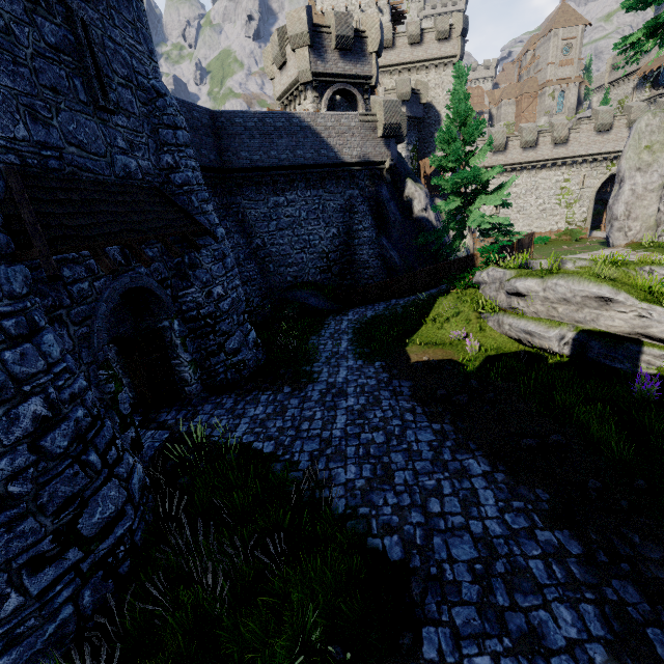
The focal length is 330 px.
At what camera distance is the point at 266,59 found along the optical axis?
24703 millimetres

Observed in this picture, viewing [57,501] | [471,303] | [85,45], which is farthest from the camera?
[471,303]

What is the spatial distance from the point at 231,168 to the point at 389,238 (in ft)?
33.8

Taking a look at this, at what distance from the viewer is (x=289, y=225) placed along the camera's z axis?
64.4ft

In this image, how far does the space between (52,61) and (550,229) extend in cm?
4323

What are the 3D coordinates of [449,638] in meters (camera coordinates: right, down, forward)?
(1.51, 3.94, 4.27)

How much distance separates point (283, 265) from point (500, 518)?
1709 cm

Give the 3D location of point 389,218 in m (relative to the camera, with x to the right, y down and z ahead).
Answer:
(3.76, -7.42, 21.69)

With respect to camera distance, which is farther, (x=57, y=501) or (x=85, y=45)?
(x=85, y=45)

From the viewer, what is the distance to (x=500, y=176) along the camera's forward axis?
117ft

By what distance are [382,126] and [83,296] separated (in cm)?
1893

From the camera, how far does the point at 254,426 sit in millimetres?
9211

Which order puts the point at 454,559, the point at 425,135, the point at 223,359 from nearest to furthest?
the point at 454,559, the point at 223,359, the point at 425,135

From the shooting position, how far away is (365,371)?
37.7 feet

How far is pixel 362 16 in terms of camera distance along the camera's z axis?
2203 centimetres

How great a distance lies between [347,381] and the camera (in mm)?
10906

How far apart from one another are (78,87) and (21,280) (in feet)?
16.7

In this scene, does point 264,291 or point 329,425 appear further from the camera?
point 264,291

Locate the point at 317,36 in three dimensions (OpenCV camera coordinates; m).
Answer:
(-0.89, -18.68, 21.02)

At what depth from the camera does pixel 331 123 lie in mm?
18688

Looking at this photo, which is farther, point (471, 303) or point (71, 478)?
point (471, 303)

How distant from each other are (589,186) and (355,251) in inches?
1232

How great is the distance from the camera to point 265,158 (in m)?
17.6
